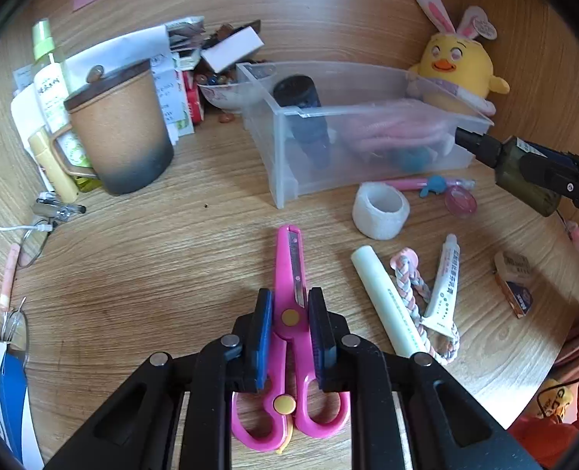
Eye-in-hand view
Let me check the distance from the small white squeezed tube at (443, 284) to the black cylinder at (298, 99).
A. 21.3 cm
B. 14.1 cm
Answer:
B. 14.1 cm
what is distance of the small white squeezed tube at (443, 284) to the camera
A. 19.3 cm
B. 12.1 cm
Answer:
B. 12.1 cm
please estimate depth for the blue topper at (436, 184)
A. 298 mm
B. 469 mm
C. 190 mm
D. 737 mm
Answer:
C. 190 mm
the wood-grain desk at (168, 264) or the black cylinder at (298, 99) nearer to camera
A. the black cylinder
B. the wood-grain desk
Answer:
A. the black cylinder
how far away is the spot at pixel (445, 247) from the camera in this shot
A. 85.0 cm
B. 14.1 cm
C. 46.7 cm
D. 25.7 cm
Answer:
B. 14.1 cm
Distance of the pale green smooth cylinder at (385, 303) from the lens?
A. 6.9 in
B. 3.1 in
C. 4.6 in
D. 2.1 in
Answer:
C. 4.6 in
